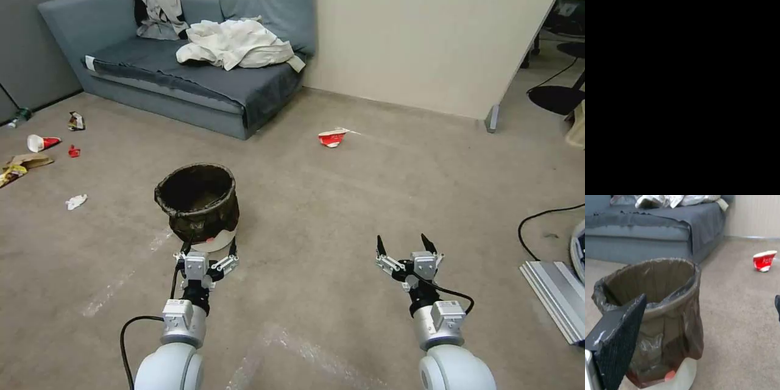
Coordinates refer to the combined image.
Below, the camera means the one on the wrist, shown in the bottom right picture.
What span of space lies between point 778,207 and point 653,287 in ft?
4.232

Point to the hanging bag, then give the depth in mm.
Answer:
[666, 332], 322 mm

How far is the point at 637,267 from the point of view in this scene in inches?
19.11

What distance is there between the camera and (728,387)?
0.426 meters

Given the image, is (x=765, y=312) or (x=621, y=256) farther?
(x=621, y=256)

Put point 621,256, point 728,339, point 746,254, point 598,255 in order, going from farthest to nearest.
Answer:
point 598,255 → point 621,256 → point 746,254 → point 728,339

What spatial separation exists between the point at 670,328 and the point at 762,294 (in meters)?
0.602

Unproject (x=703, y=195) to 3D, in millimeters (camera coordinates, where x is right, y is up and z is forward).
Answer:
(156, 525, 1145)

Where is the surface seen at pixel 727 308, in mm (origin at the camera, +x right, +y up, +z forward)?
(210, -57, 708)

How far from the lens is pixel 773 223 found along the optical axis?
52.40 inches

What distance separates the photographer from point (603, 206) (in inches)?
67.28

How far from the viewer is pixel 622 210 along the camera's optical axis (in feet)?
3.747

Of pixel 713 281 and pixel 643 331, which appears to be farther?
pixel 713 281

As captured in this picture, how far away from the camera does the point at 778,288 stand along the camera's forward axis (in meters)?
0.776

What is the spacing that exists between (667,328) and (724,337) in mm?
326

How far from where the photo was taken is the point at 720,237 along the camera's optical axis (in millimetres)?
1472

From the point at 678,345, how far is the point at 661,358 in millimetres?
41

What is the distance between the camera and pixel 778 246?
1.214 meters
